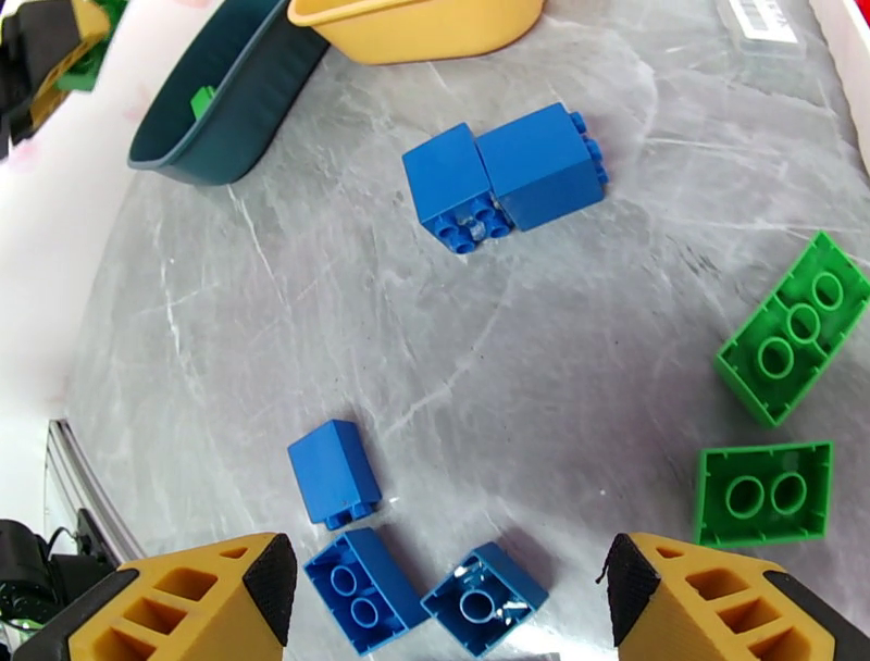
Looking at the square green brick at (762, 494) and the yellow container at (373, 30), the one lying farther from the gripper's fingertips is the yellow container.
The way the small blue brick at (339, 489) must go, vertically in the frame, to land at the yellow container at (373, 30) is up.
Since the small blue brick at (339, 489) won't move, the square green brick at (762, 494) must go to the left in the image to meet it.
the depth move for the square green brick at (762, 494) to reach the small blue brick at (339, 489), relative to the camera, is farther
